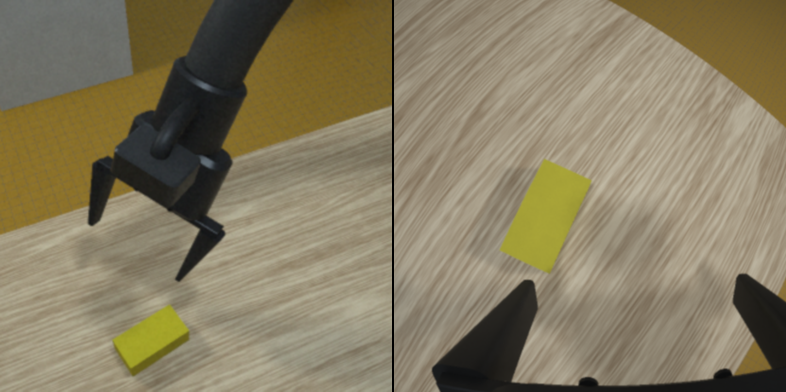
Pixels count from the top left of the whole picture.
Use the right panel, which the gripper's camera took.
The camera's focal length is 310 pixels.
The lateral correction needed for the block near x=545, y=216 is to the left.
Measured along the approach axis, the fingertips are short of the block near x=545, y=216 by 61 mm.
